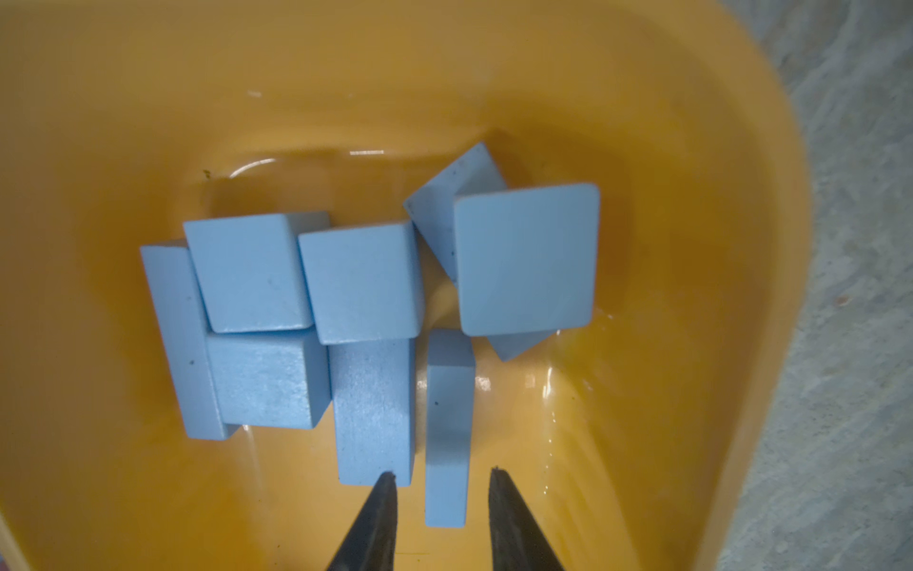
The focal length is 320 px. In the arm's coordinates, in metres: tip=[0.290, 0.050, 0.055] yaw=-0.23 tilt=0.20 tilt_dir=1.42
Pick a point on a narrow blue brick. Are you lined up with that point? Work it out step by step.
Narrow blue brick: at (444, 430)
Spot straight below the gripper: (447, 452)
Gap right in the image ≈ -0.001 m
Gap up in the image ≈ 0.008 m
Image right, in the arm's axes = (cos(yaw), sin(yaw)) = (cos(-0.23), sin(-0.23)) = (0.974, -0.228)
Image up, in the arm's axes = (-sin(yaw), cos(yaw)) = (0.228, 0.974)
Move = gap right × image right + gap up × image up = -0.001 × (0.974, -0.228) + 0.008 × (0.228, 0.974) = (0.001, 0.008) m
Target = tip + move = (0.290, 0.050) + (0.001, 0.008) = (0.291, 0.058) m
Length of the move = √(0.001² + 0.008²) = 0.008 m
Lined up (within 0.02 m)? 0.008 < 0.02, so yes
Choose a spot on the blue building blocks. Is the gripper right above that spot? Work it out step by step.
Blue building blocks: at (363, 282)
Spot straight below the gripper: (447, 452)
Gap right in the image ≈ -0.024 m
Gap up in the image ≈ 0.054 m
Image right, in the arm's axes = (cos(yaw), sin(yaw)) = (cos(-0.23), sin(-0.23)) = (0.974, -0.228)
Image up, in the arm's axes = (-sin(yaw), cos(yaw)) = (0.228, 0.974)
Move = gap right × image right + gap up × image up = -0.024 × (0.974, -0.228) + 0.054 × (0.228, 0.974) = (-0.011, 0.058) m
Target = tip + move = (0.290, 0.050) + (-0.011, 0.058) = (0.279, 0.108) m
Length of the move = √((-0.011)² + 0.058²) = 0.059 m
Lined up (within 0.02 m)? 0.059 ≥ 0.02, so no
